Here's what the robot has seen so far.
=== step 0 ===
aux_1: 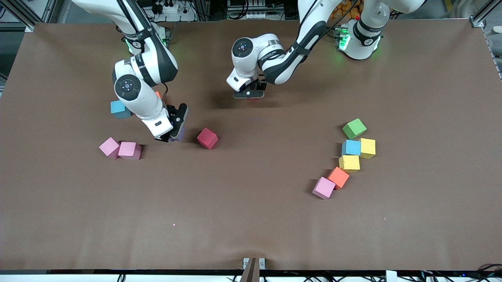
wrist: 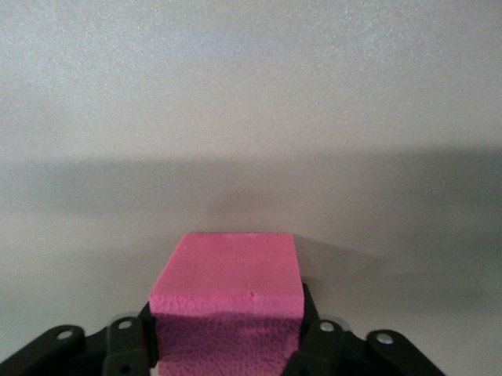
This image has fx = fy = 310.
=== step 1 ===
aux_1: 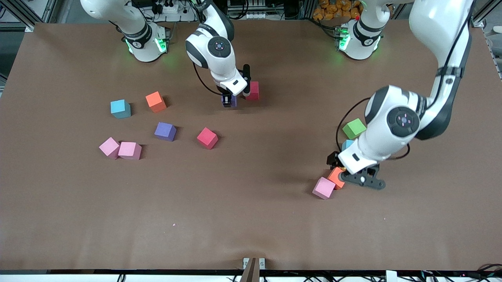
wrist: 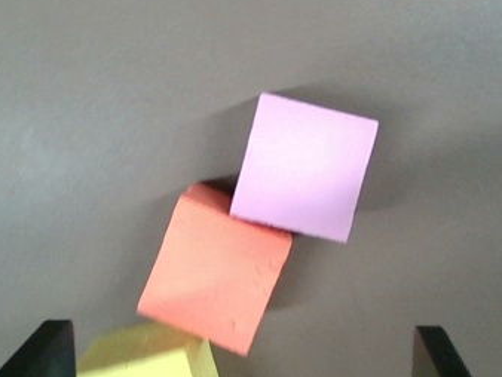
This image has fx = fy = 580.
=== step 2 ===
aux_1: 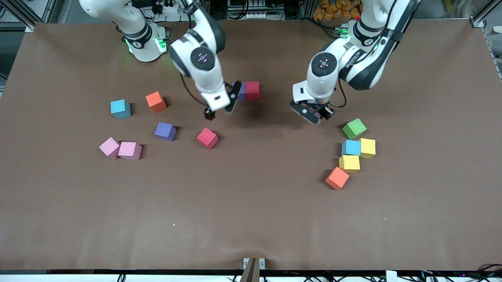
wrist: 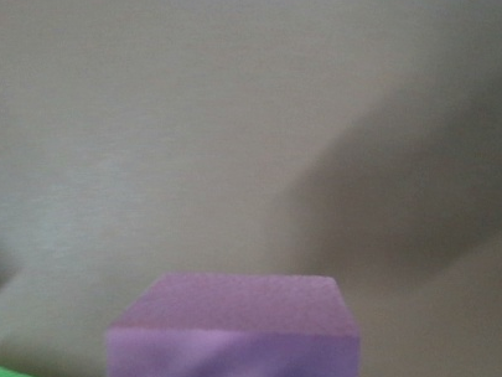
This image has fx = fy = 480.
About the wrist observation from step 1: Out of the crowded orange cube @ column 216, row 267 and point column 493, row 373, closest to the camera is the crowded orange cube @ column 216, row 267.
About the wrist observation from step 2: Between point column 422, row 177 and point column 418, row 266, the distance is 0.047 meters.
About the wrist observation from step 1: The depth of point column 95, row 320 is 0.358 meters.
